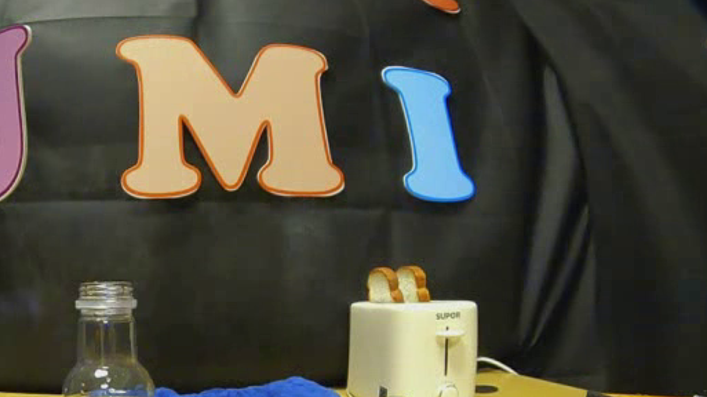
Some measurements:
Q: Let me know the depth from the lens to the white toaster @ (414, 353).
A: 19.1 inches
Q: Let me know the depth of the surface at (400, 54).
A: 33.2 inches
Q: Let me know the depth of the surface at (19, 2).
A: 22.2 inches
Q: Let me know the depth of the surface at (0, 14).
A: 21.4 inches
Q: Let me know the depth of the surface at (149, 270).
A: 22.1 inches
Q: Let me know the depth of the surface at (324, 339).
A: 26.0 inches
